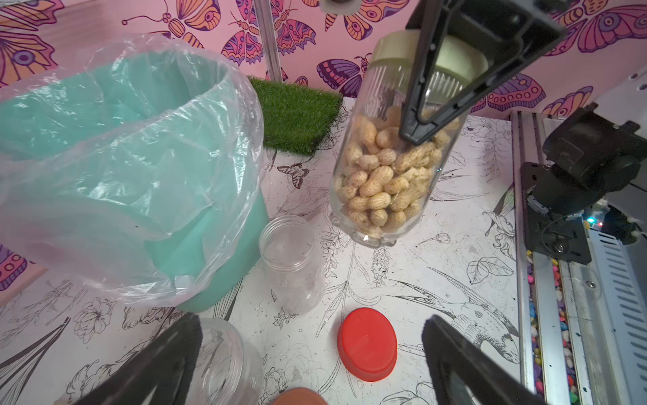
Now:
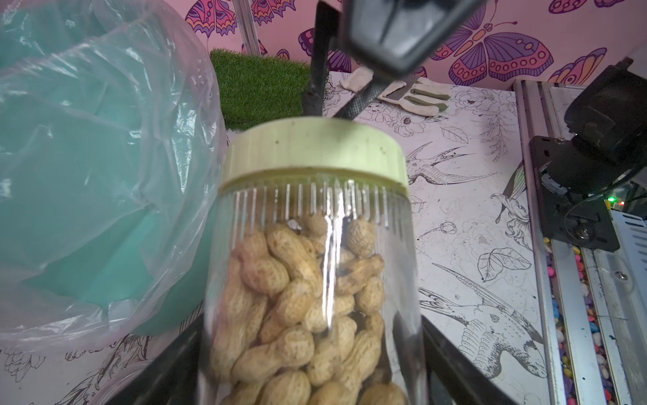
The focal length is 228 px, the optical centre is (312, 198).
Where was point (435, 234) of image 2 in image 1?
[431, 242]
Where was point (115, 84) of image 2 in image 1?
[207, 123]
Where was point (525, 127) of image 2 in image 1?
[518, 154]
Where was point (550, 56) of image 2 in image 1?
[542, 92]
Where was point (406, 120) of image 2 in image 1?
hidden
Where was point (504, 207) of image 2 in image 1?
[494, 222]
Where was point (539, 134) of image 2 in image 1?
[530, 160]
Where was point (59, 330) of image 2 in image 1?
[144, 291]
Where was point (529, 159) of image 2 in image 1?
[519, 182]
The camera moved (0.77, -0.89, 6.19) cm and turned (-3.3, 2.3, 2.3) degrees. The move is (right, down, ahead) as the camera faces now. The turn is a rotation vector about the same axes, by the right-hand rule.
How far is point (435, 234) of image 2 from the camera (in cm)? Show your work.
In image 1: (431, 242)
Lens distortion: small
With the camera's turn undone = (431, 242) rotated by (3.3, -2.3, -2.3) degrees = (420, 223)
Disparity in x = 420 - 435 = -15 px
Pixels from centre = 420 - 312 = 108 px
Depth = (focal length * move right - pixels from centre * move ahead) / disparity = (228 * 0.77 - 108 * 6.19) / (-15) = (175.56 - 668.52) / (-15) = -492.96 / (-15) = 32.9 cm
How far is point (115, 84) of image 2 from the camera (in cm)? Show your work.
In image 1: (207, 123)
Lens distortion: small, but non-square pixels can throw off triangulation
Depth ≈ 12.2 cm
